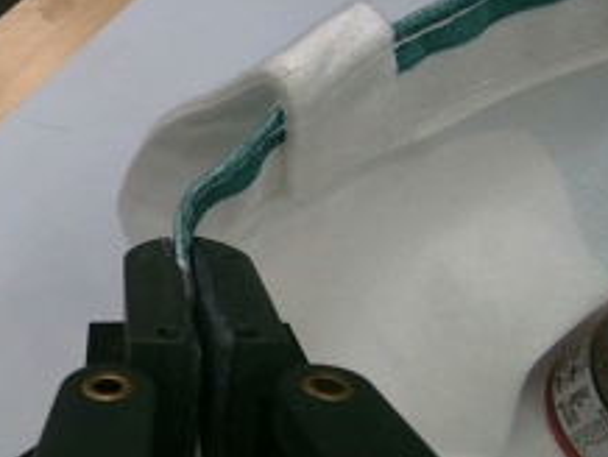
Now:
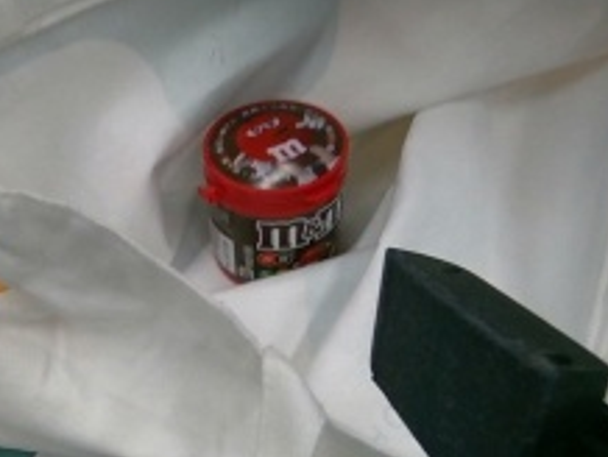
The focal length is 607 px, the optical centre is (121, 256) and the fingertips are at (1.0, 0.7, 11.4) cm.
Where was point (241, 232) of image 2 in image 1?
out of view
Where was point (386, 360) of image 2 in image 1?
out of view
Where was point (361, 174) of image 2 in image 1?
out of view
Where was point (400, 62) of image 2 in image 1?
out of view
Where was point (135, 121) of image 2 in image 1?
[505, 261]
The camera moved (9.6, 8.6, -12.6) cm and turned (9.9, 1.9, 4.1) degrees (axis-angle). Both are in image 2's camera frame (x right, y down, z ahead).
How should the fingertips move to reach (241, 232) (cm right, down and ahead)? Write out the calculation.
Match in image 1: out of view, so can't triangulate
Depth by eye ≈ 27.7 cm
Right of the camera = (x - centre x) · depth / focal length = (241 - 121) · 27.7 / 607 = 5.5 cm
Down from the camera = (y - centre y) · depth / focal length = (232 - 256) · 27.7 / 607 = -1.1 cm
From the fingertips = (right, down, depth) - fingertips = (5.5, -1.1, 27.7) - (1.0, 0.7, 11.4) = (4.5, -1.8, 16.3) cm
Between the fingers? no
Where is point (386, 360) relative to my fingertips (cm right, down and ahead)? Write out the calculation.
Match in image 1: out of view, so can't triangulate
Depth by eye ≈ 10.2 cm
Right of the camera = (x - centre x) · depth / focal length = (386 - 121) · 10.2 / 607 = 4.5 cm
Down from the camera = (y - centre y) · depth / focal length = (360 - 256) · 10.2 / 607 = 1.7 cm
From the fingertips = (right, down, depth) - fingertips = (4.5, 1.7, 10.2) - (1.0, 0.7, 11.4) = (3.5, 1.0, -1.2) cm
Between the fingers? maybe
